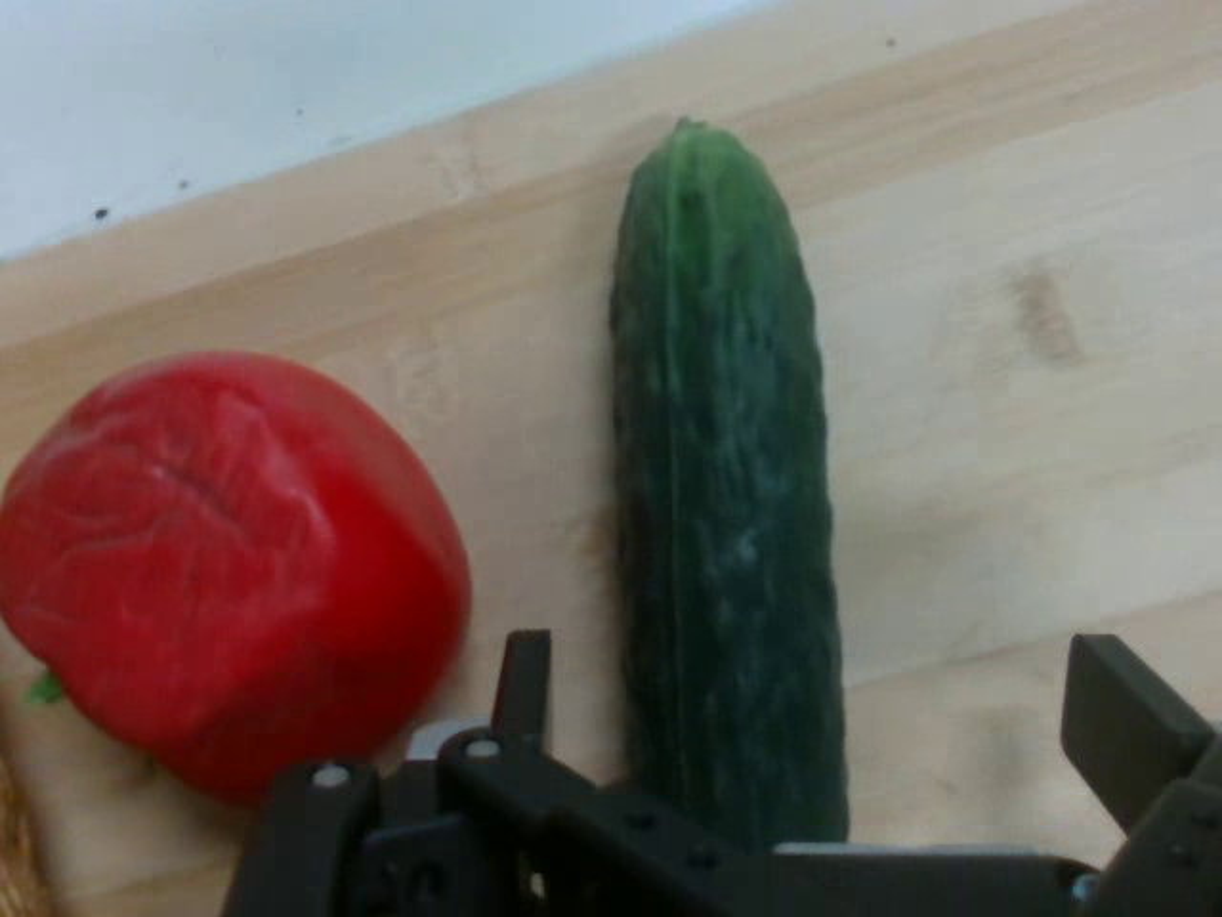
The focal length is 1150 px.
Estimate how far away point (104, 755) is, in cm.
24.4
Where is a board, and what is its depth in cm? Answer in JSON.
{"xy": [993, 383], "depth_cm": 23.3}
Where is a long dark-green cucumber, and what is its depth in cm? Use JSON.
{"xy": [732, 553], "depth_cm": 19.3}
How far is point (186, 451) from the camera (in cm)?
18.7
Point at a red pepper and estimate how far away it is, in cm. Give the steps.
Position in the image: (228, 566)
Opposite edges: (87, 397), (386, 741)
Size in pixels = sqrt((386 - 87)^2 + (741 - 397)^2) = 456 px
Real size ≈ 7.7 cm
Depth = focal length * real size / size in pixels = 1150 * 7.7 / 456 = 19.4 cm
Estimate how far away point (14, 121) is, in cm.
27.4
